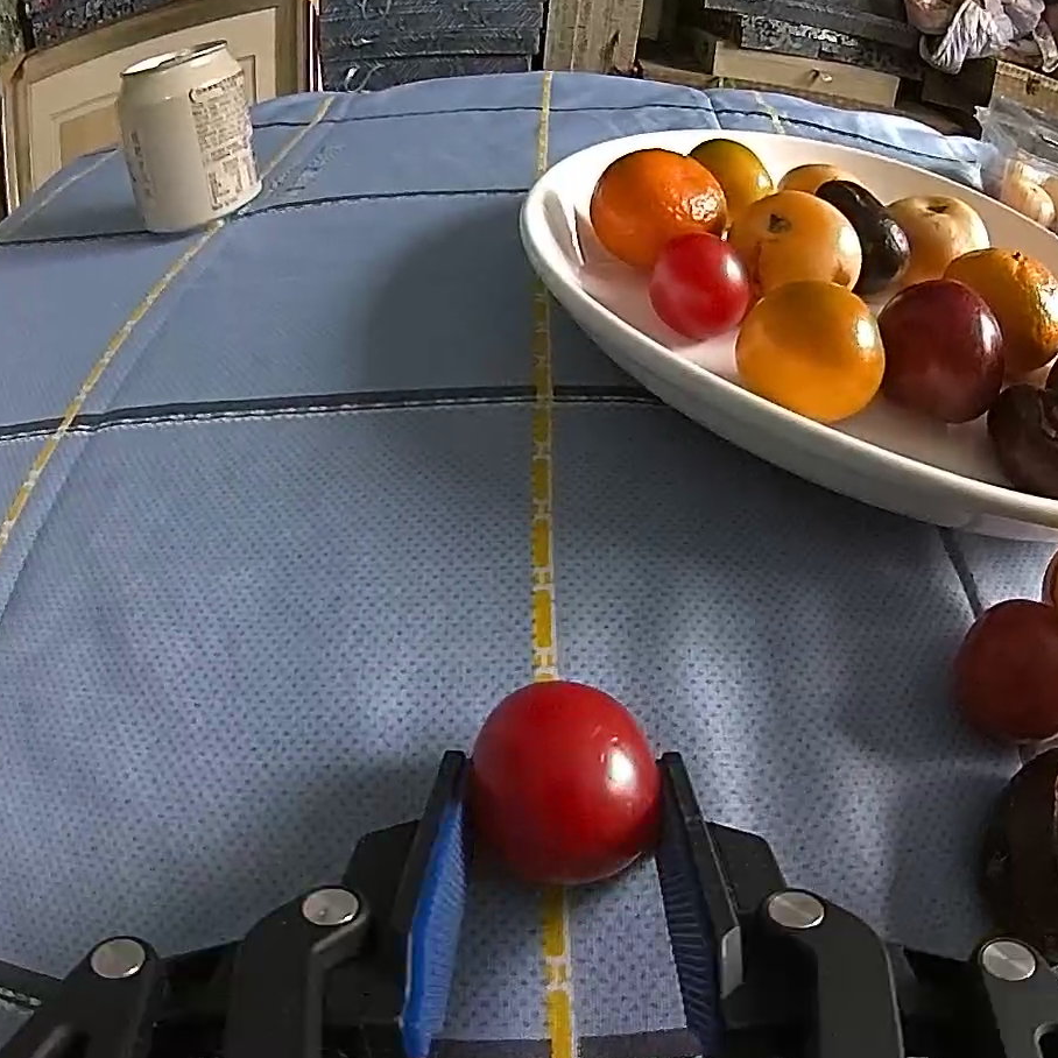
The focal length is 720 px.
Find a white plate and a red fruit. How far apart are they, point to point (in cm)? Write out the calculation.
White plate: at (888, 458), depth ≈ 13.4 cm
Red fruit: at (564, 774), depth ≈ 10.4 cm
Offset across the image ≈ 8.5 cm
Depth offset = 13.4 − 10.4 = 3.0 cm
Total distance = √(offset across the image² + depth offset²) = √(8.5² + 3.0²) = 9.0 cm
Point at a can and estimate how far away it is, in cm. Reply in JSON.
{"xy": [183, 106], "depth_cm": 22.9}
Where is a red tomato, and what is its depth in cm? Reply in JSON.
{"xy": [700, 280], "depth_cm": 18.9}
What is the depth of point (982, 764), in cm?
13.3
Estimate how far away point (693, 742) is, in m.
0.14
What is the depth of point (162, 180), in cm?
25.3
